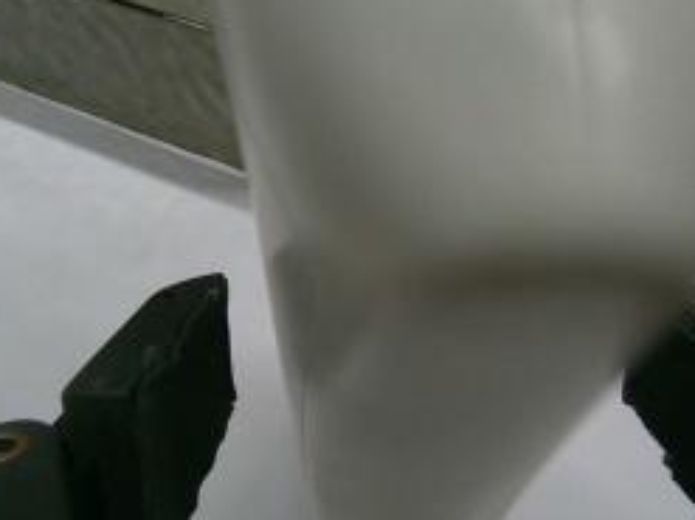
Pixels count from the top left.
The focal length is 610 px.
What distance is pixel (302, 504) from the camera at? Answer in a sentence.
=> Measured from the camera, pixel (302, 504) is 20.6cm away.
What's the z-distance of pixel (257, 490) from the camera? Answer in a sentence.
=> The range from the camera to pixel (257, 490) is 20.9cm.
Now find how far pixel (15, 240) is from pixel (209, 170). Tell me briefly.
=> Straight-line distance, pixel (209, 170) to pixel (15, 240): 9.0cm.
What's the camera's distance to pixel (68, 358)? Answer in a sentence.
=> The camera is separated from pixel (68, 358) by 24.0cm.
